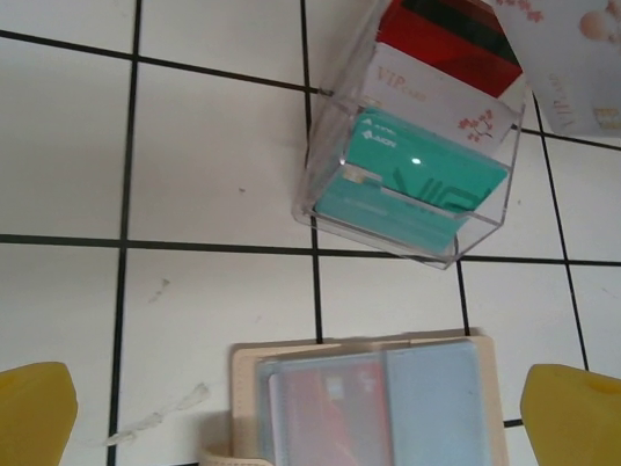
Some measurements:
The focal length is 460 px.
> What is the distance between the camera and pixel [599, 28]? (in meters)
That's 0.160 m.
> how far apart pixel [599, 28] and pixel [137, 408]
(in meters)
Best guess: 0.233 m.
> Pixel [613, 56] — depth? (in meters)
I'd say 0.166 m.
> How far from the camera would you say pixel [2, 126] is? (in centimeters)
Depth: 20.0 cm.
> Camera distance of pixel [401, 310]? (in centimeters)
Its depth is about 26.7 cm.
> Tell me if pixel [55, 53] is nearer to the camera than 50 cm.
Yes.
